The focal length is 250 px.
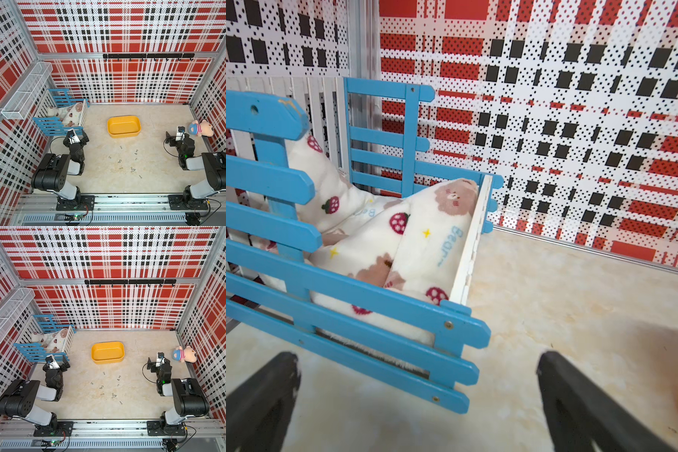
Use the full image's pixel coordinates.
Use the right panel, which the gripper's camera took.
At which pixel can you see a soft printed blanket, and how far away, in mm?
(422, 242), 296 mm

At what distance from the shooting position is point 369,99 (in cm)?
44.5

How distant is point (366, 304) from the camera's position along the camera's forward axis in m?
0.181

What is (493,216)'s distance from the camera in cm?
55.0

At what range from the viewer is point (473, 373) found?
0.189 meters

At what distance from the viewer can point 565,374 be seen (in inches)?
3.41

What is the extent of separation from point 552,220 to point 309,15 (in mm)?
509

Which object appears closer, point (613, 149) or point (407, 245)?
point (407, 245)

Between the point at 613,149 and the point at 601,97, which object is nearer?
the point at 601,97

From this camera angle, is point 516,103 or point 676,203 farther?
point 676,203

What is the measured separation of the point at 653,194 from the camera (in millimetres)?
481

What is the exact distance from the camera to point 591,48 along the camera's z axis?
39.9 centimetres

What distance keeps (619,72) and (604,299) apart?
1.009ft

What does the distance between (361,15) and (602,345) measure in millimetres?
539

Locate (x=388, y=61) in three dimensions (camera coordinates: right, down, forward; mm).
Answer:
(-118, -281, 448)

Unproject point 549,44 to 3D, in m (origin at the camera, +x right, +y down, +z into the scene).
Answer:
(0.143, -0.255, 0.404)

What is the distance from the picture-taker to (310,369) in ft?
0.705

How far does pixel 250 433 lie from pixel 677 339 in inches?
16.37
